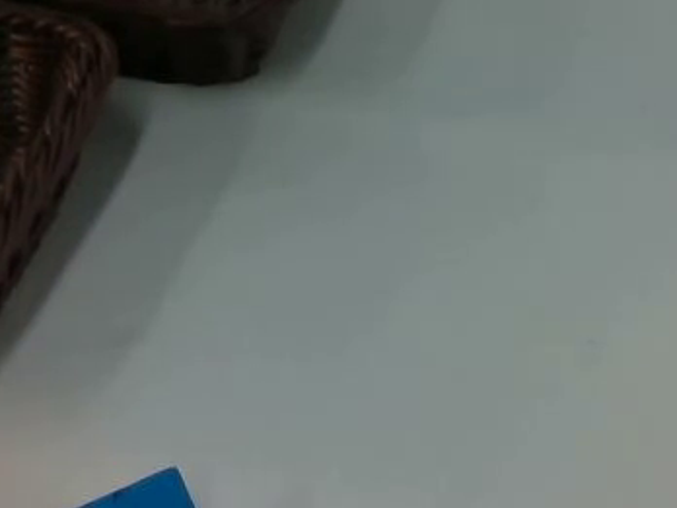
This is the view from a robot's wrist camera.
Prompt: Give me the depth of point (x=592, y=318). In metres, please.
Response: 0.489 metres.

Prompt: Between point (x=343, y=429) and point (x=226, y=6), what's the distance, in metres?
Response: 0.200 metres.

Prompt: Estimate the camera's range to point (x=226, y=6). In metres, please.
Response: 0.536 metres.

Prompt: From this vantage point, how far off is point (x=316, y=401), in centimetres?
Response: 47.0 centimetres.

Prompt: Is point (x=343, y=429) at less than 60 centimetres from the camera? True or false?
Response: True.

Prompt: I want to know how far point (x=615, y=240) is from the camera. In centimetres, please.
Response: 51.8 centimetres.

